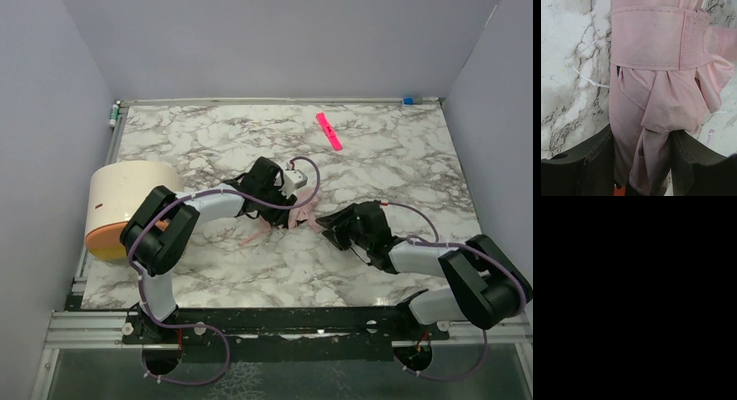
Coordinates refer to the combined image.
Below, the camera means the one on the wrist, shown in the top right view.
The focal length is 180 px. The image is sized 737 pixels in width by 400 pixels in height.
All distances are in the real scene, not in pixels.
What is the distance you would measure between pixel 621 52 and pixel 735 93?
0.12 meters

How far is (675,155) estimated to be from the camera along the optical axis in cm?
8.0

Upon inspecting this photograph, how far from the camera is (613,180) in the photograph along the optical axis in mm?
105

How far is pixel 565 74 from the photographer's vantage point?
14.5 cm

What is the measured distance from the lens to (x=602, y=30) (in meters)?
0.14

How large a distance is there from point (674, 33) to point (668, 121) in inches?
1.84

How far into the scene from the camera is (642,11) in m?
0.09

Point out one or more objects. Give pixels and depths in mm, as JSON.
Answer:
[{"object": "wrapped strap", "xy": [653, 38], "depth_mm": 88}, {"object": "pink fabric", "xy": [658, 94], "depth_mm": 93}]

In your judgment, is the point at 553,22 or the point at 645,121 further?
the point at 553,22

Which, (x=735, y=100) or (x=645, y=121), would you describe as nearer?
(x=645, y=121)

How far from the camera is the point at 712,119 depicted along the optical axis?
161mm

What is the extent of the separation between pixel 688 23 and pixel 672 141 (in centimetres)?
6.5

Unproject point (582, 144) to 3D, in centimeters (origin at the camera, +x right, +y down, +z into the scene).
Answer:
(-2.9, 2.4, 9.3)

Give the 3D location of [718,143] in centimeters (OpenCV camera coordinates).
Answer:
(7.7, 4.5, 16.5)

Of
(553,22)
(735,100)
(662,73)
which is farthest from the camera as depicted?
(735,100)

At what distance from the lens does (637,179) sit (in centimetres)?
10.4

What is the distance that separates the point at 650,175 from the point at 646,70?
60 mm

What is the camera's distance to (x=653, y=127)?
0.10m
